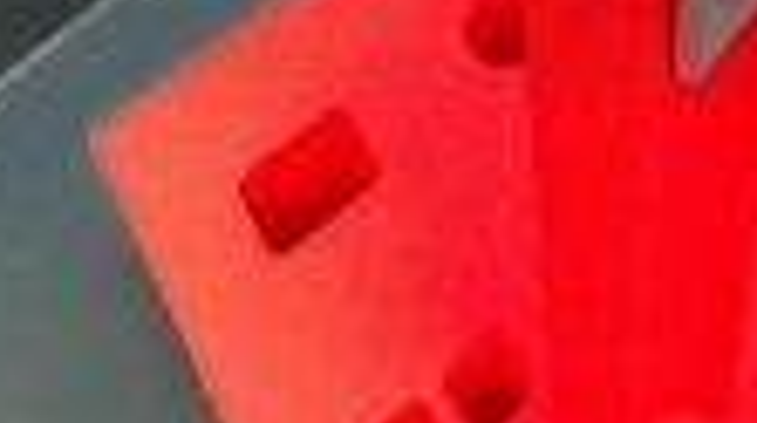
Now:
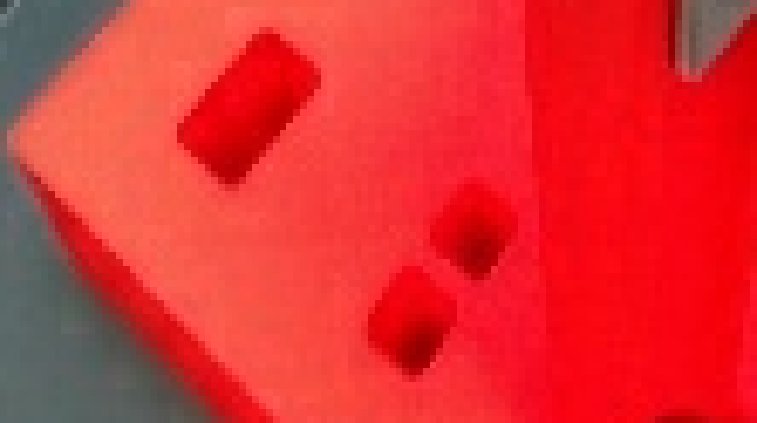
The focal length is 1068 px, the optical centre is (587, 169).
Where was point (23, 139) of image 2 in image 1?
[103, 140]
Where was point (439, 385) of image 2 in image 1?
out of view
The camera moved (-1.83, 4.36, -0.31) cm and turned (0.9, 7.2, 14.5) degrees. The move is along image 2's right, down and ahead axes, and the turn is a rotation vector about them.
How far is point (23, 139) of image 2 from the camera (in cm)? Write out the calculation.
Match in image 1: (103, 140)
Lens distortion: small
Corrected for the turn = (103, 140) rotated by (-0.9, -7.2, -14.5) degrees = (-57, 303)
Shift in y = 303 − 139 = 164 px
Pixels from centre = 303 − 169 = 134 px
Depth = (focal length × move down − pixels from centre × move ahead) ÷ shift = (1068 × 4.36 − 134 × (-0.31)) ÷ 164 = (4656.48 − (-41.54)) ÷ 164 = 4698.02 ÷ 164 = 28.6 cm
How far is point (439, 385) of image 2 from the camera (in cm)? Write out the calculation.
Match in image 1: out of view, so can't triangulate
Estimated depth ≈ 25.6 cm
